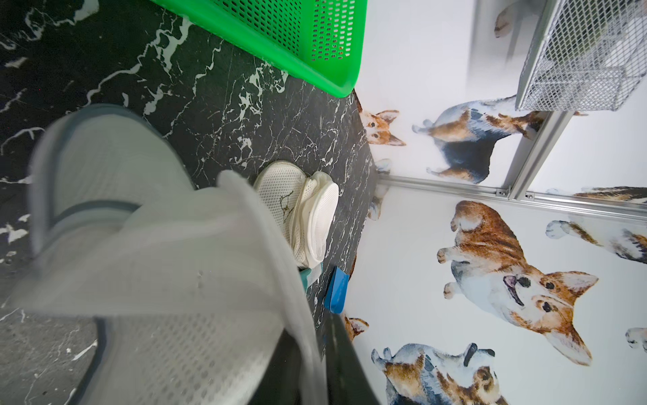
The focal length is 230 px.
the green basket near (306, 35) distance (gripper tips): 43.4 cm
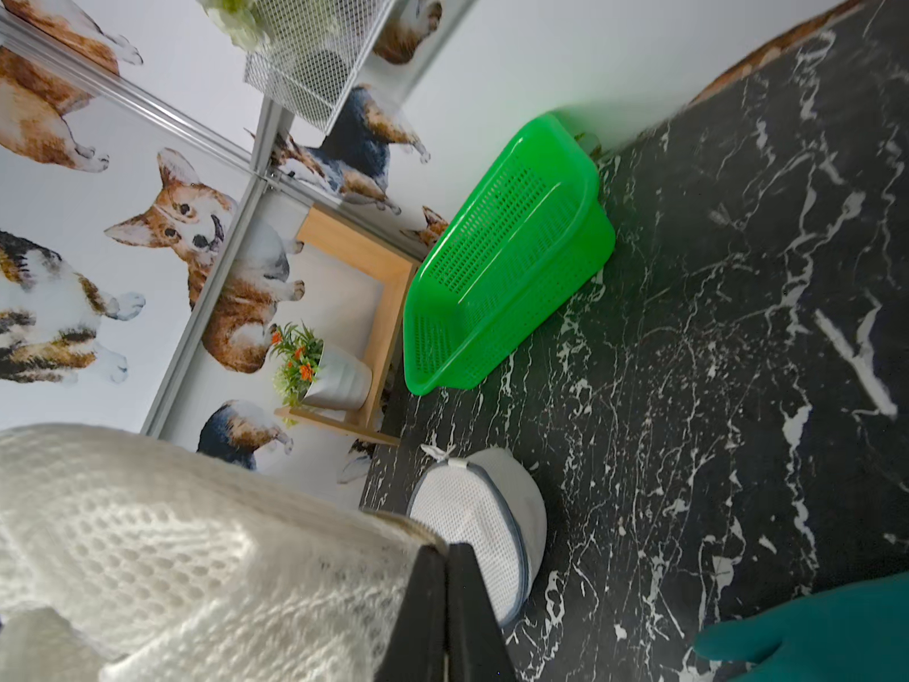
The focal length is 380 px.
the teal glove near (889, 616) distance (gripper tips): 27.2 cm
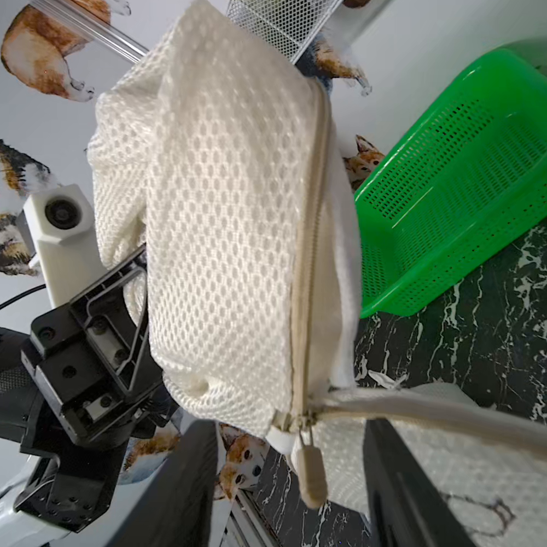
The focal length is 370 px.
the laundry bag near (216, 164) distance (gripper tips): 7.5 cm
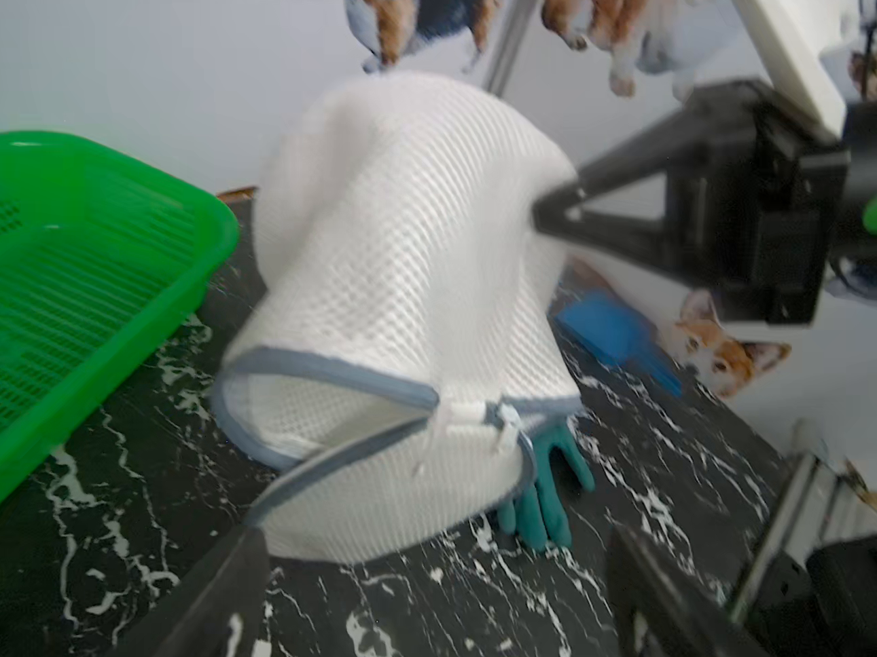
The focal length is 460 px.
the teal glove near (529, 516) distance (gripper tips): 37.0 cm
